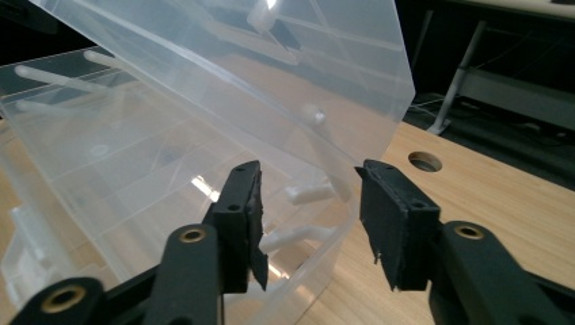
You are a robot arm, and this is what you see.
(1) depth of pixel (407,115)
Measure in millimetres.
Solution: Roughly 1830 mm from the viewpoint.
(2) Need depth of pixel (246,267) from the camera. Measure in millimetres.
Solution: The depth is 78 mm.
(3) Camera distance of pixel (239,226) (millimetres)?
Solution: 76 mm from the camera.
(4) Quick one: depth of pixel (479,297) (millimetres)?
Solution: Estimated at 51 mm.
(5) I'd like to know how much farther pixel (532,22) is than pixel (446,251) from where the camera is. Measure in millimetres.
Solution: Close to 776 mm.
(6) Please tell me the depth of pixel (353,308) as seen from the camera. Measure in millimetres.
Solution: Depth: 268 mm.
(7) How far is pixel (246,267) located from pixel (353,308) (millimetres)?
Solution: About 228 mm.
